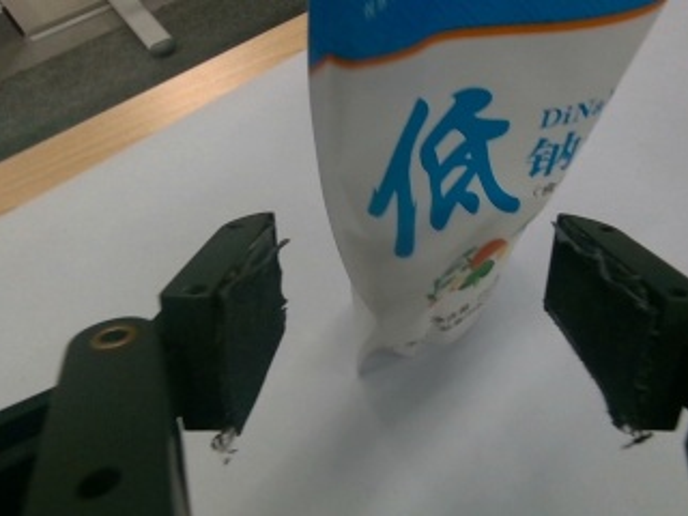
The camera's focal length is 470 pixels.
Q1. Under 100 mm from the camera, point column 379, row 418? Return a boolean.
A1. False

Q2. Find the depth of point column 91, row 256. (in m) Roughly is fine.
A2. 0.22 m.

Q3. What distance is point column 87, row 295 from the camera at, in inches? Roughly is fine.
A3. 8 in.

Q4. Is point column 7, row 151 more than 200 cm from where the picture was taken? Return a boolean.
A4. False

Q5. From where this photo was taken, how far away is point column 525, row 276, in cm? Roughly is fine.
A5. 21 cm.

